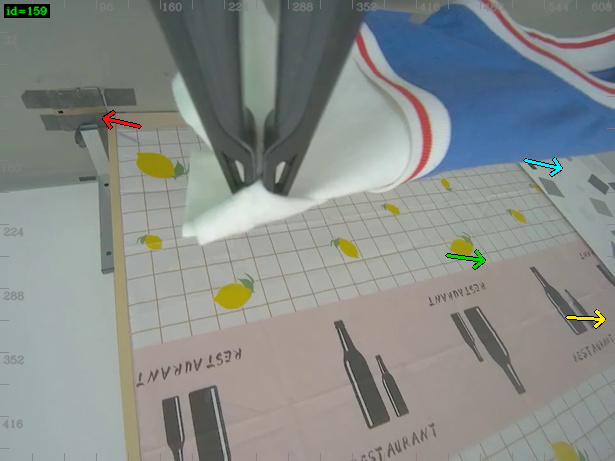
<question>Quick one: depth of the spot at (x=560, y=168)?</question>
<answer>1230 millimeters</answer>
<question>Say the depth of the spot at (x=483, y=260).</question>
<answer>846 millimeters</answer>
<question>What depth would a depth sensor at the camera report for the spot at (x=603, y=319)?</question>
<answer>854 millimeters</answer>
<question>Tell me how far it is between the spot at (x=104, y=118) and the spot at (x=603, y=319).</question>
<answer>1376 millimeters</answer>
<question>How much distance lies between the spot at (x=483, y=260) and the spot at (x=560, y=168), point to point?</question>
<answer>681 millimeters</answer>
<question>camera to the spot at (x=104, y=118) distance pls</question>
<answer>762 millimeters</answer>
